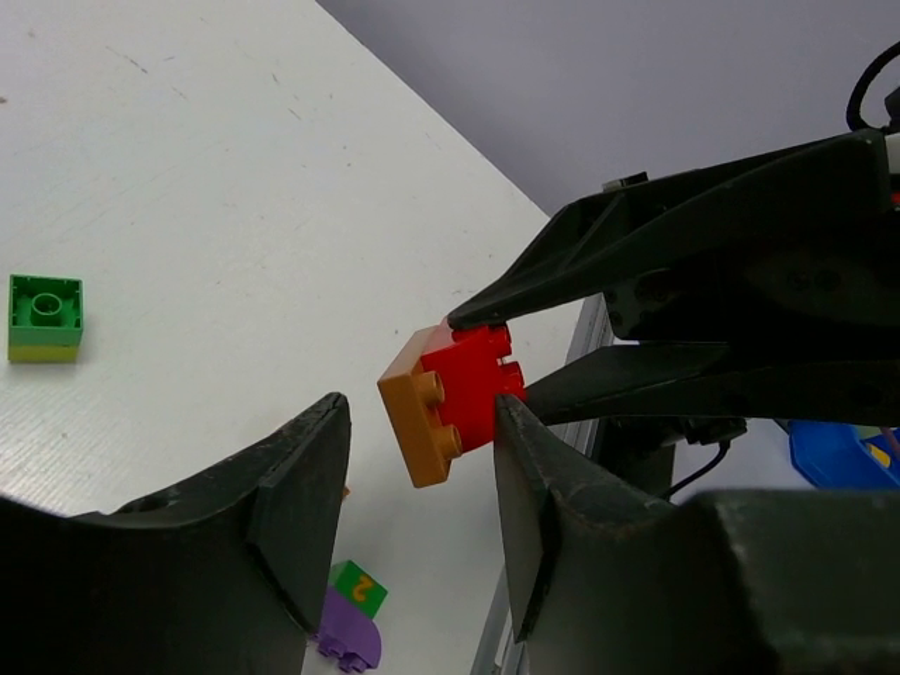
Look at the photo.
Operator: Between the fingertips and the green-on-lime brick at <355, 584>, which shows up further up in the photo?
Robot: the fingertips
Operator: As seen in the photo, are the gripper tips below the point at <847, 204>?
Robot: yes
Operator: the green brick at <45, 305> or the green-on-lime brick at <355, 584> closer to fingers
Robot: the green-on-lime brick
